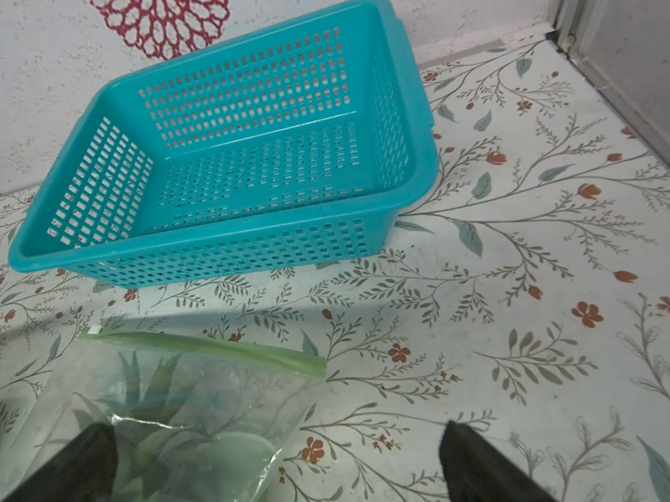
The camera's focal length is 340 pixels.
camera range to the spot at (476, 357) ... 263 mm
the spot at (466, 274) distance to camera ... 297 mm
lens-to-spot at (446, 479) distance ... 104 mm
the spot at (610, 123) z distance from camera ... 352 mm
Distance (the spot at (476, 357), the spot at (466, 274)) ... 63 mm
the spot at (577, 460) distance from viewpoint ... 226 mm
